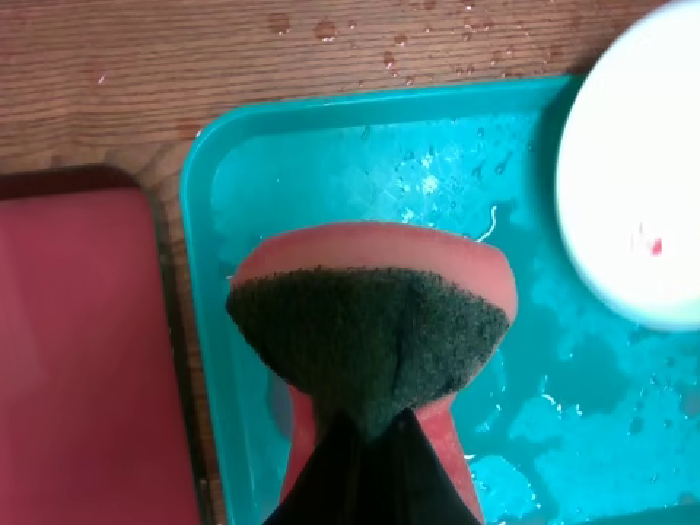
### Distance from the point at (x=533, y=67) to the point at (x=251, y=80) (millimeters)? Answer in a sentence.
Measured point to point, the point at (x=251, y=80) and the point at (x=533, y=67) are 172 millimeters apart.

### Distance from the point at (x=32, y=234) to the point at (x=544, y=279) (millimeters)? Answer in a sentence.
Measured point to point, the point at (x=544, y=279) and the point at (x=32, y=234) are 305 millimeters apart.

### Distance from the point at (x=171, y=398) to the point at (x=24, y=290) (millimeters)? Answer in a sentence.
Measured point to point, the point at (x=24, y=290) and the point at (x=171, y=398) are 103 millimeters apart.

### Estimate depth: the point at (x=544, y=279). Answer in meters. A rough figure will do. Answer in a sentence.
The z-distance from the camera to the point at (x=544, y=279) is 0.29 meters.

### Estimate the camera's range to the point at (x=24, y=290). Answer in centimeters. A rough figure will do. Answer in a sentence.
From where the picture was taken, the point at (x=24, y=290) is about 28 centimeters away.

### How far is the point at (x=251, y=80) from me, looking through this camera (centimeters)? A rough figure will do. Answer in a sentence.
The point at (x=251, y=80) is at a depth of 28 centimeters.

